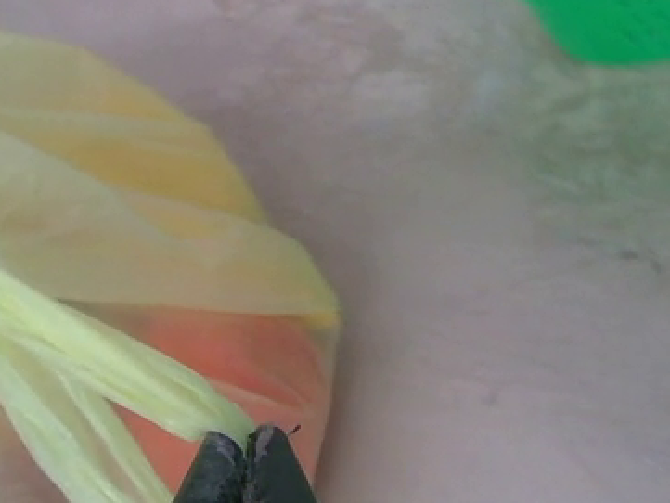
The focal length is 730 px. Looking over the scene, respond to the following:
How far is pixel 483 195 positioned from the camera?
0.313 meters

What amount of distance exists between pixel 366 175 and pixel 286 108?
68 mm

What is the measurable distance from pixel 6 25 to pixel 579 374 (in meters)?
0.495

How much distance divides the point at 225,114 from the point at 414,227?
139 mm

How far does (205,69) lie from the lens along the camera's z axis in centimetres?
42.0

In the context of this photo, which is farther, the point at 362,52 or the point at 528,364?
the point at 362,52

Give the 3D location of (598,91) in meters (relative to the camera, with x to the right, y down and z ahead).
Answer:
(0.107, -0.066, 0.312)

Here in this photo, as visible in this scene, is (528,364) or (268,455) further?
(528,364)

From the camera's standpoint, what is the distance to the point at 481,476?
266mm

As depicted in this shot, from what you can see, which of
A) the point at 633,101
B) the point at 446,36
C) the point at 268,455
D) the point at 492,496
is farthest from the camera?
the point at 446,36

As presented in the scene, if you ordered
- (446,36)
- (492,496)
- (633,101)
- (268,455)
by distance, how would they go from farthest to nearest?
(446,36) → (633,101) → (492,496) → (268,455)

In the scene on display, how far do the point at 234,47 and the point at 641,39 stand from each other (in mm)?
222

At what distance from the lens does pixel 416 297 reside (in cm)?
30.5

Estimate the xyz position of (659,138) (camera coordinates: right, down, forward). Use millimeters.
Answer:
(122, -44, 294)

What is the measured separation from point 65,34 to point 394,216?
315mm

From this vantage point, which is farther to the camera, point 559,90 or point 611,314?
point 559,90

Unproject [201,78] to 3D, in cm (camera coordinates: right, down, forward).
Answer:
(-7.8, -10.1, 41.9)

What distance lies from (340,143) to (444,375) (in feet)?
0.414

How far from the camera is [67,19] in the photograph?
51.0 centimetres

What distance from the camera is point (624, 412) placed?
0.258 meters

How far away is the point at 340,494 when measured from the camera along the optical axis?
0.283 meters

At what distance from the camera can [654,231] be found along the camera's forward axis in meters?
0.279

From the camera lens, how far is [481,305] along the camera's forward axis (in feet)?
0.962
